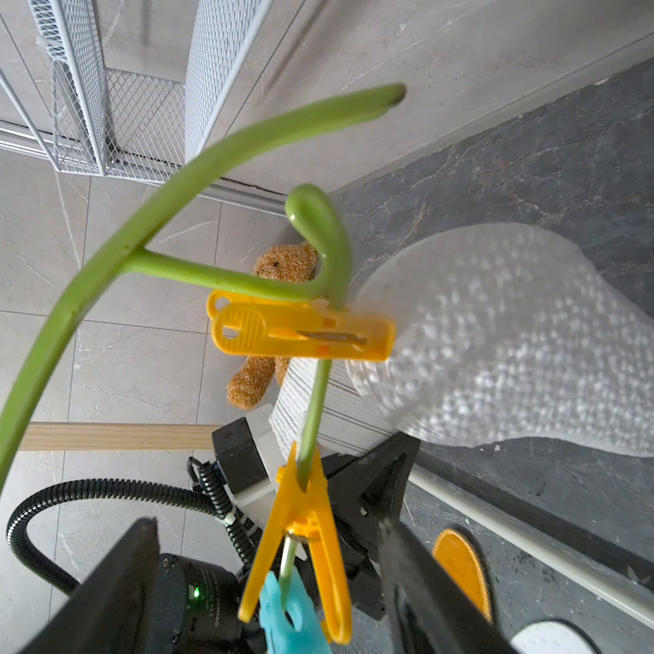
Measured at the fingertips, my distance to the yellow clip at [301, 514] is 3.7 centimeters.
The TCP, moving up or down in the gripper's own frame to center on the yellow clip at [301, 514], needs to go 2.5 centimeters down.
